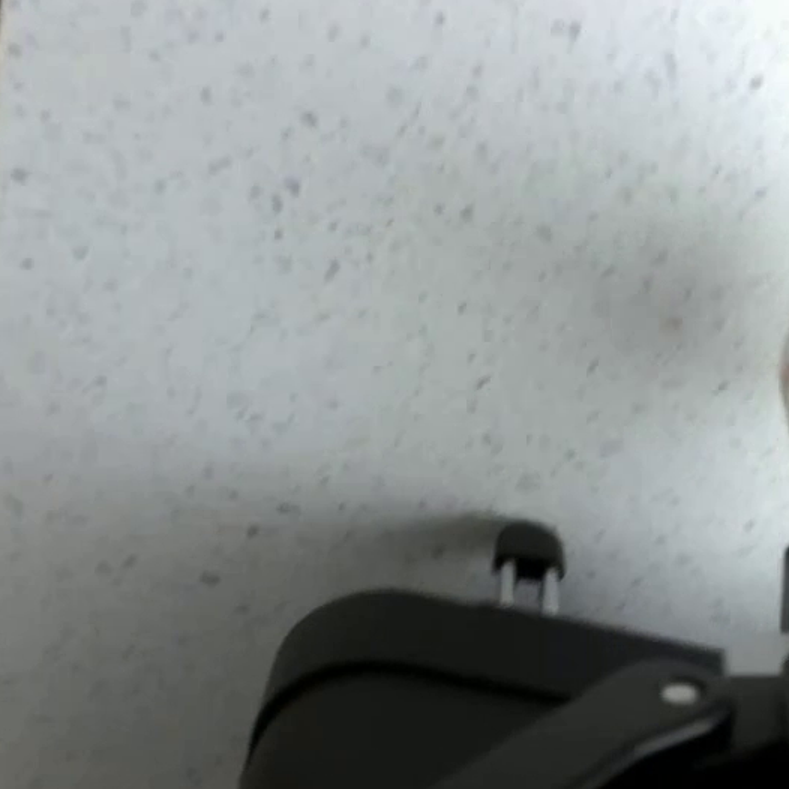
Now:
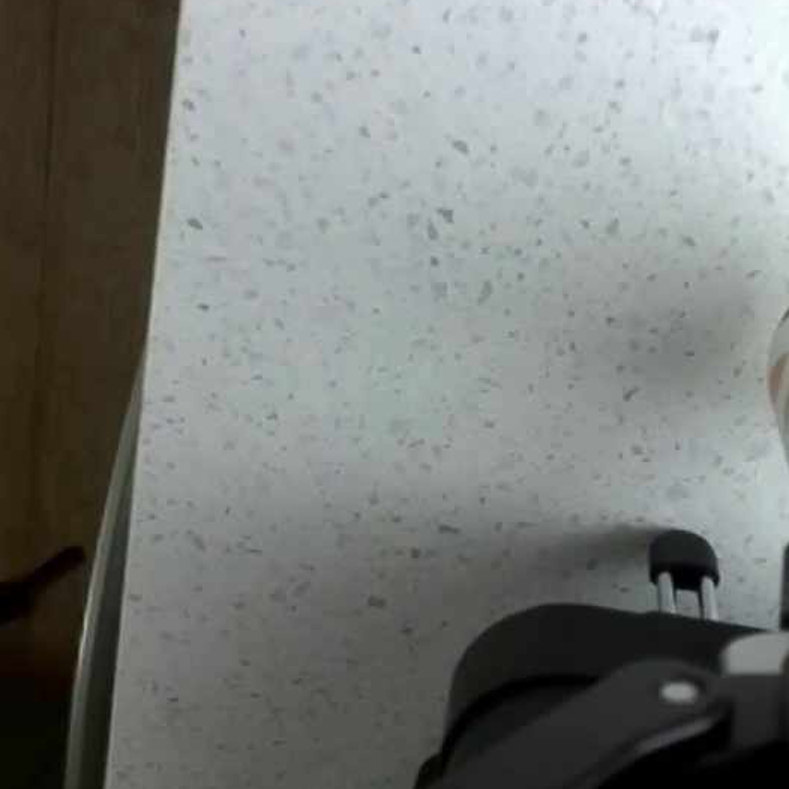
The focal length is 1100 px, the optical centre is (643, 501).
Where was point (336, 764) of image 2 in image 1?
[162, 745]
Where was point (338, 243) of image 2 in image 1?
[177, 207]
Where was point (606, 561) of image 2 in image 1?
[453, 549]
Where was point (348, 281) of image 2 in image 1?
[188, 247]
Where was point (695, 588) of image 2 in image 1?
[537, 580]
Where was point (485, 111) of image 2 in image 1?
[337, 83]
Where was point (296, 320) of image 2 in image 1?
[130, 283]
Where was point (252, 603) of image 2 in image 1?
[76, 575]
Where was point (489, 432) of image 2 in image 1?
[333, 413]
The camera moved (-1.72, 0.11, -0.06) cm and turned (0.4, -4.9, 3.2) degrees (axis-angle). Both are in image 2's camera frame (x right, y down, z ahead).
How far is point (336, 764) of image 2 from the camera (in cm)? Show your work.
Match in image 1: (162, 745)
Lens distortion: small
Corrected for the turn = (162, 745) rotated by (-0.4, 4.9, -3.2) degrees = (283, 768)
Disparity in x = 283 - 336 = -53 px
Pixels from centre = 283 - 643 = -360 px
Depth = (focal length · move right - pixels from centre · move ahead) / disparity = (1100 · (-1.72) - (-360) · (-0.06)) / (-53) = (-1892 - 21.6) / (-53) = -1913.6 / (-53) = 36.1 cm
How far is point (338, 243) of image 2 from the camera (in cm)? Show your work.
Match in image 1: (177, 207)
Lens distortion: small
Corrected for the turn = (177, 207) rotated by (-0.4, 4.9, -3.2) degrees = (270, 247)
Disparity in x = 270 - 338 = -68 px
Pixels from centre = 270 - 643 = -373 px
Depth = (focal length · move right - pixels from centre · move ahead) / disparity = (1100 · (-1.72) - (-373) · (-0.06)) / (-68) = (-1892 - 22.38) / (-68) = -1914.38 / (-68) = 28.2 cm
